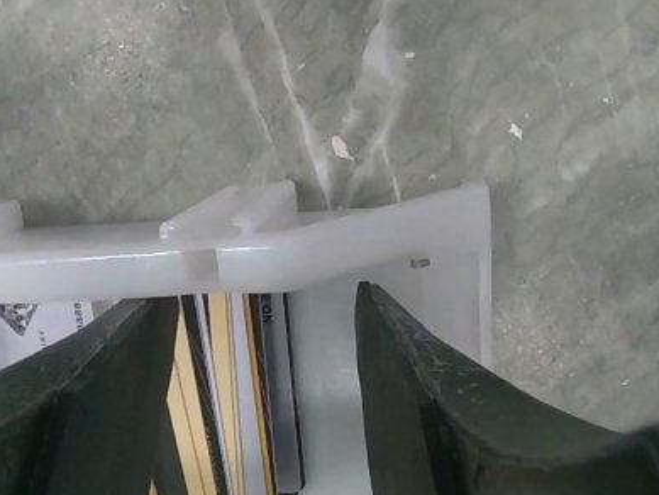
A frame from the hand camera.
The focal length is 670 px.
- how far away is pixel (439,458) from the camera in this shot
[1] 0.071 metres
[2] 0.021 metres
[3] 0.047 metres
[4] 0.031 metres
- [1]
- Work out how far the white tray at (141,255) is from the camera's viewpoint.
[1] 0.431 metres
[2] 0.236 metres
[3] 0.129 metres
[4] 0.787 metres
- [3]
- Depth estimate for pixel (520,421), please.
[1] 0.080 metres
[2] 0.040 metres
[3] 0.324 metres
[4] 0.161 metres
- [1]
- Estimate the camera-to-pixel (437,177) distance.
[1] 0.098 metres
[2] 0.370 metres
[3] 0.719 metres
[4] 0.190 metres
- [4]
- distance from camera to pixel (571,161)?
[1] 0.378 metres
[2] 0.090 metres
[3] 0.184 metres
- [3]
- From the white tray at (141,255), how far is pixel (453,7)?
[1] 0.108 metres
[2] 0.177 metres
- [1]
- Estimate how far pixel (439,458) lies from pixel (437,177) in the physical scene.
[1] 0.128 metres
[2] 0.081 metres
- [1]
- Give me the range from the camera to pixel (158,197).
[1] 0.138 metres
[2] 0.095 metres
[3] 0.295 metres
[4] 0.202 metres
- [4]
